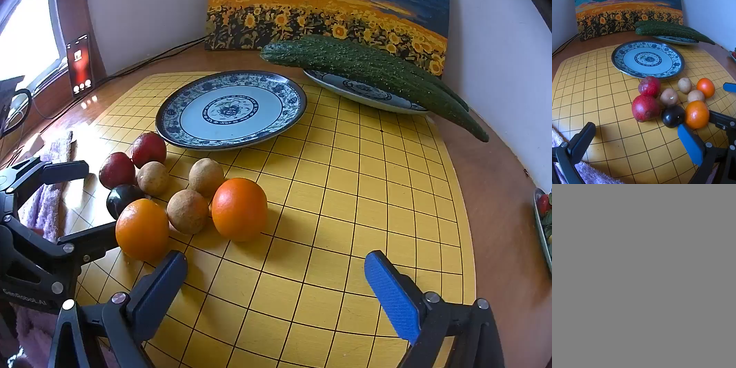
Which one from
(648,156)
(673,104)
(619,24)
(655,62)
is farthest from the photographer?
(619,24)

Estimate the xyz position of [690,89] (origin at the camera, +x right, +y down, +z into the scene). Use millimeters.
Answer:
(71, -4, 140)

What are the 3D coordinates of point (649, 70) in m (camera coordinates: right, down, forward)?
(0.010, -0.038, 0.172)

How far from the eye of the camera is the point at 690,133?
3.13 inches

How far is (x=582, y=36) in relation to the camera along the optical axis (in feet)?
0.922

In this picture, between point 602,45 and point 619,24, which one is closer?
point 602,45

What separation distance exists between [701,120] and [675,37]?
0.313 metres

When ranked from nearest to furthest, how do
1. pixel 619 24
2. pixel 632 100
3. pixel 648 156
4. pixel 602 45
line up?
pixel 648 156 → pixel 632 100 → pixel 602 45 → pixel 619 24

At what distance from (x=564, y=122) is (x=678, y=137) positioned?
0.157 metres

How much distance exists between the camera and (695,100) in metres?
0.112

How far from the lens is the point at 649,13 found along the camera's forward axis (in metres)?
0.325

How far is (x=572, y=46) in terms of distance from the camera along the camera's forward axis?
0.901 ft

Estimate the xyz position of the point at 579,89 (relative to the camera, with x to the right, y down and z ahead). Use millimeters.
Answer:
(-110, -5, 142)

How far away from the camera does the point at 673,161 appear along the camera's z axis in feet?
0.287

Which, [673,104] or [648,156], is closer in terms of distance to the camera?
[648,156]

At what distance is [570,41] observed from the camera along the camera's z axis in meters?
0.303

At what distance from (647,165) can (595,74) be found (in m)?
0.169

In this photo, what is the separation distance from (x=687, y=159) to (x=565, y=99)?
0.203 meters

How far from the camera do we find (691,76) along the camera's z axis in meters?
0.180

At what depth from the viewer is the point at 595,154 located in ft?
0.282

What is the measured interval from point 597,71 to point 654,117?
0.459ft

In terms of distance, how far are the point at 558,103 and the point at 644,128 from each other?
0.499 feet
